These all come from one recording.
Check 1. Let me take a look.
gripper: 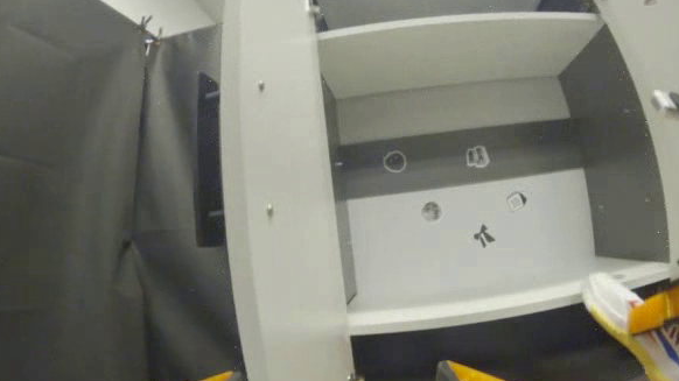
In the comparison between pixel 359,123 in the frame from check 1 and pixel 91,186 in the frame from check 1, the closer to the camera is pixel 359,123 in the frame from check 1.
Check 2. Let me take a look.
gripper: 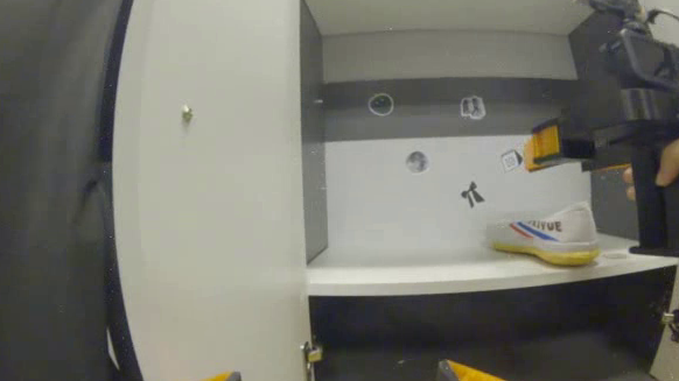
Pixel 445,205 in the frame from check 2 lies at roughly 0.611 m from the camera.
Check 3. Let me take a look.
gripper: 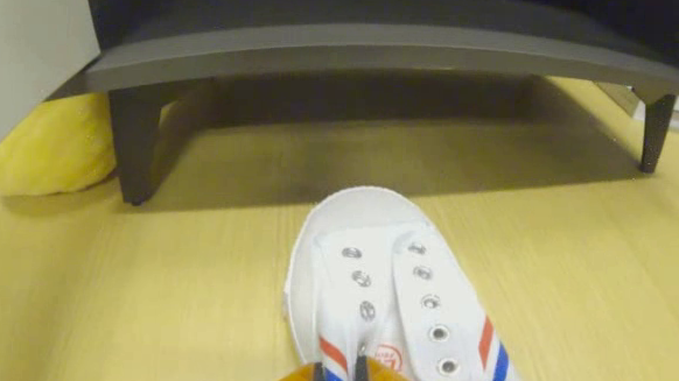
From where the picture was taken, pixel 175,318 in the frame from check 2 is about 0.157 m away.
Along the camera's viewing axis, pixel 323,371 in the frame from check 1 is 0.319 m out.
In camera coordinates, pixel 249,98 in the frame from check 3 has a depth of 0.366 m.
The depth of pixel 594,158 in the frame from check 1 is 0.581 m.
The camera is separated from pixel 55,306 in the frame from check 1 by 0.698 m.
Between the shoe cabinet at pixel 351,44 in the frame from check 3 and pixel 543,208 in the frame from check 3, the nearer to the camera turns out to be the shoe cabinet at pixel 351,44 in the frame from check 3.
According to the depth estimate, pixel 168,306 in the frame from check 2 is 0.153 m from the camera.
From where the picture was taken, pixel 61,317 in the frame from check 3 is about 0.179 m away.
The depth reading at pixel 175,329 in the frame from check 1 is 0.828 m.
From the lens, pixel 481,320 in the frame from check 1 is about 0.404 m away.
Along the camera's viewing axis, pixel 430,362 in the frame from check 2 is 0.507 m out.
